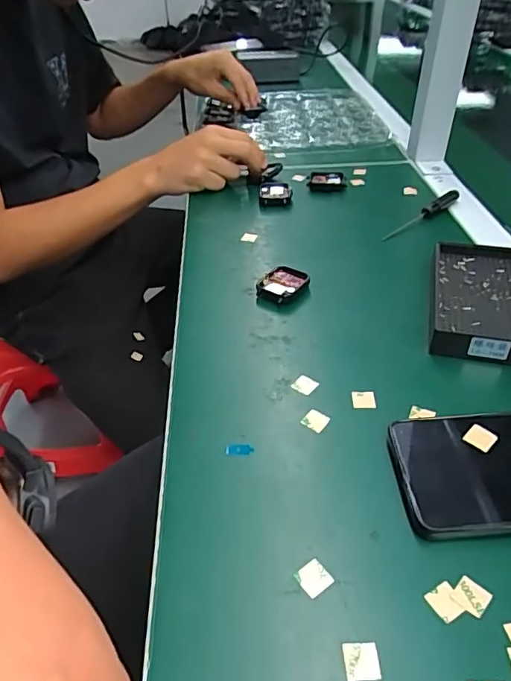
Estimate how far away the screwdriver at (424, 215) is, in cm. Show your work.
Opposite edges: (382, 240), (459, 193)
Physical span parallel to the image plane ≈ 9.9 cm
Apparent span = √((459 − 382)² + (240 − 193)²) = 90 px
Focal length ≈ 510 px
Distance = focal length × physical span / apparent span = 510 × 9.9 / 90 = 56.1 cm
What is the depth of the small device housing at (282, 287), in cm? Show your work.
Opposite edges: (256, 285), (308, 285)
Physical span parallel to the image plane ≈ 4.8 cm
Apparent span = 308 − 256 = 52 px
Distance = focal length × physical span / apparent span = 510 × 4.8 / 52 = 47.1 cm
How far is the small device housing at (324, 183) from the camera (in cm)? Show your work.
Opposite edges: (306, 184), (346, 184)
Physical span parallel to the image plane ≈ 4.9 cm
Apparent span = 346 − 306 = 40 px
Distance = focal length × physical span / apparent span = 510 × 4.9 / 40 = 62.5 cm
